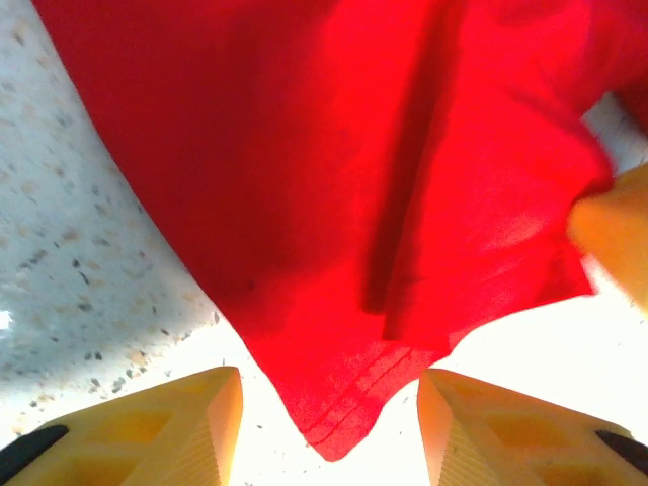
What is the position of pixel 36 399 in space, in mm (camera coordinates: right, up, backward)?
(-72, -39, -97)

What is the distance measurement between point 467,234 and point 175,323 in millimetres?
90

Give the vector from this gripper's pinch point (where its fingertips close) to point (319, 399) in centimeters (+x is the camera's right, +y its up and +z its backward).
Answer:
(-0.3, -1.7, -3.6)

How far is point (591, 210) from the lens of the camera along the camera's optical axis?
124 mm

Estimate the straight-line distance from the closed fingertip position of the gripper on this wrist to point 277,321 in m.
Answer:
0.030

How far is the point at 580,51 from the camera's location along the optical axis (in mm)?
125

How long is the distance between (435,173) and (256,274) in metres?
0.060

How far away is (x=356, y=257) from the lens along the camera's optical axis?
0.121 meters

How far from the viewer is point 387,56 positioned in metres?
0.106

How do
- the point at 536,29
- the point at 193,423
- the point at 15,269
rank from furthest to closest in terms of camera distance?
1. the point at 536,29
2. the point at 15,269
3. the point at 193,423

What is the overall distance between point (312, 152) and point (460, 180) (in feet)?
0.150

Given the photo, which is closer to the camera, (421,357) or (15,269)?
(15,269)

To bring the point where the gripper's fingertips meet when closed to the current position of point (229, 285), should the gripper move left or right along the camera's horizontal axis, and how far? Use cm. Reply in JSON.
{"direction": "left", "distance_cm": 2.7}

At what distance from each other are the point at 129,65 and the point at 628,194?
0.463 ft

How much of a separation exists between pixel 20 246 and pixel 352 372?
0.099m

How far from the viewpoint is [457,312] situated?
0.431ft

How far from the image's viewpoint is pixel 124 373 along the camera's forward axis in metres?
0.104

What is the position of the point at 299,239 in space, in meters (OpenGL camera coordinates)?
(-0.007, 0.001, -0.112)

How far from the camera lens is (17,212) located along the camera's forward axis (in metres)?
0.086

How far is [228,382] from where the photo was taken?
8.2 cm

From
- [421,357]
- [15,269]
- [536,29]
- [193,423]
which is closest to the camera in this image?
[193,423]

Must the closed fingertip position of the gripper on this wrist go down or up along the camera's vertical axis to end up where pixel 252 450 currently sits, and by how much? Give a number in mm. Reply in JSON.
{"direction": "down", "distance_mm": 33}

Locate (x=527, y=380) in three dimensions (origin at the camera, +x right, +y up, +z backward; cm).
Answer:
(9.3, -6.3, -17.8)

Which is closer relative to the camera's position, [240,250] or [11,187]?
[11,187]

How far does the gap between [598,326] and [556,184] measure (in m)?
0.106

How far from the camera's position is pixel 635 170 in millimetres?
129

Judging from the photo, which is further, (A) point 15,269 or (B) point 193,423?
(A) point 15,269
